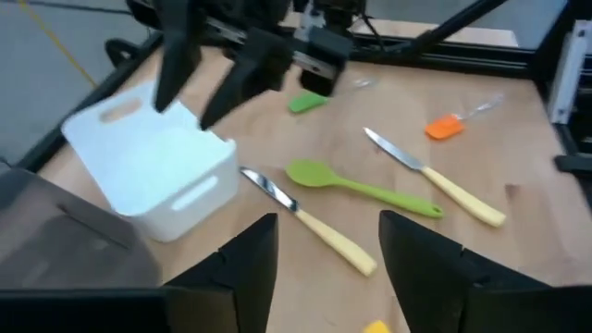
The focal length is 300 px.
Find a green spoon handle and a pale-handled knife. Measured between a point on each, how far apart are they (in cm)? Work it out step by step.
Green spoon handle: at (413, 203), depth ≈ 36.2 cm
Pale-handled knife: at (348, 249), depth ≈ 32.4 cm
Difference in the image plane ≈ 9.7 cm
Depth difference = 36.2 - 32.4 = 3.8 cm
Total distance = √(difference in the image plane² + depth difference²) = √(9.7² + 3.8²) = 10.4 cm
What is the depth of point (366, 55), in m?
0.56
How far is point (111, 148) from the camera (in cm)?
37.8
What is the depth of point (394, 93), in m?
0.51
